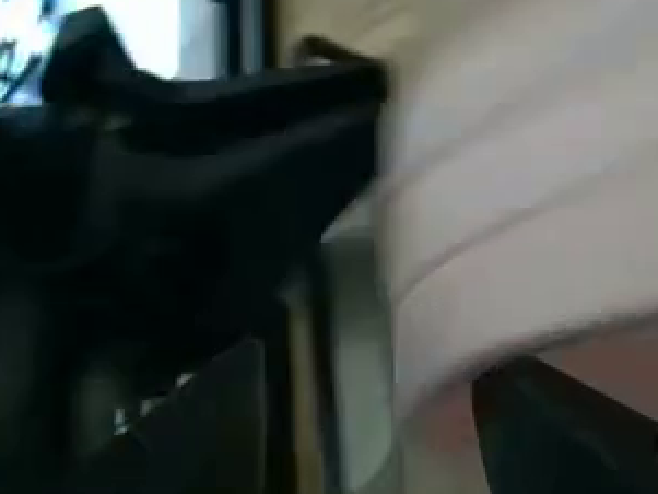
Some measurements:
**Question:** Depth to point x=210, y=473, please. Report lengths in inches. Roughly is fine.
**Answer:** Around 3 in.

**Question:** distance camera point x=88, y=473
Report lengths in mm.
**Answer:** About 64 mm from the camera.

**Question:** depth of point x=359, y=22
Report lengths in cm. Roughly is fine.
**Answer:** 52 cm from the camera.

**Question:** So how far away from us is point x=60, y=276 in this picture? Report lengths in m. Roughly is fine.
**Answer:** I'd estimate 0.15 m.

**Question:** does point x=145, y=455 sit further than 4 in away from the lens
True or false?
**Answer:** False

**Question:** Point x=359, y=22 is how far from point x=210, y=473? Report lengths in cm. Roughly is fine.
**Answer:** Somewhere around 49 cm.

